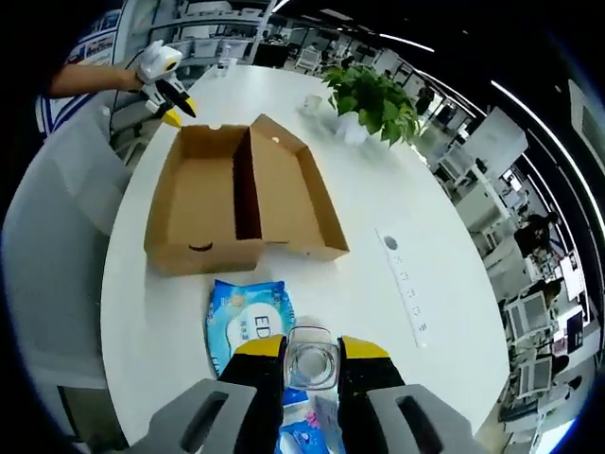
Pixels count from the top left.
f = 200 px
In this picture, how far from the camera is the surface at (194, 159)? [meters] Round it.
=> approximately 0.37m
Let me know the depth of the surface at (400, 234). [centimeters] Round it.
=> approximately 49cm
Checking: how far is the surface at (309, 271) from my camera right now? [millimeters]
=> approximately 341mm
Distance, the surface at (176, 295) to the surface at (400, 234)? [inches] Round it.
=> approximately 20in
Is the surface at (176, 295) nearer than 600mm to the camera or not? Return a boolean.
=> true
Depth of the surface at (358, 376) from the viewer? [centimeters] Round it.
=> approximately 6cm
